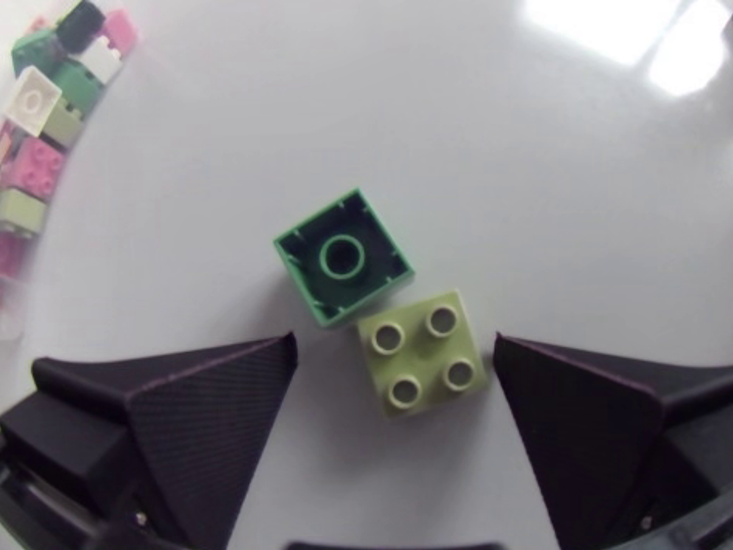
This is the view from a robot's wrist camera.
Can I get the width of the light green brick near <423, 355>?
A: 3.1 centimetres B: 7.7 centimetres C: 4.9 centimetres
A

distance camera the dark green brick near <344, 256>
A: 10.8 centimetres B: 19.2 centimetres C: 3.4 centimetres D: 6.1 centimetres
A

